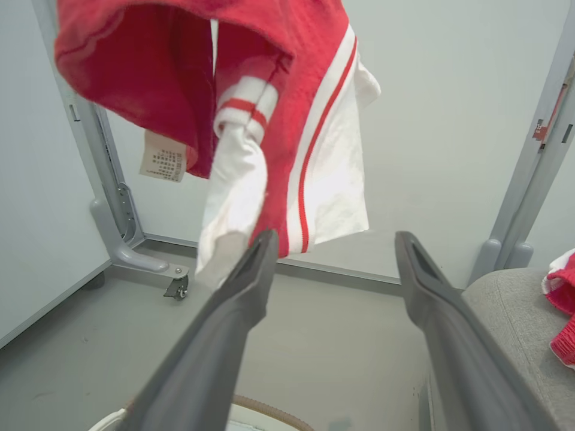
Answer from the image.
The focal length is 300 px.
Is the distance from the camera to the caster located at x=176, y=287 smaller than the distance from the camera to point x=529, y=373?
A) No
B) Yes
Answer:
A)
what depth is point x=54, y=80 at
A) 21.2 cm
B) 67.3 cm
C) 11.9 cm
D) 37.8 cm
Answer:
B)
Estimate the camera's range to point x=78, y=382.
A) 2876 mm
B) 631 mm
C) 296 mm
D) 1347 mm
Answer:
B)
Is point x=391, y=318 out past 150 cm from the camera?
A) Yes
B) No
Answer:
B)
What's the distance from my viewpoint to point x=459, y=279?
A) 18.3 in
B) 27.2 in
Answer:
B)
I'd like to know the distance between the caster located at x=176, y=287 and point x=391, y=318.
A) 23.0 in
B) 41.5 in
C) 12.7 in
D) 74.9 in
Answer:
A)
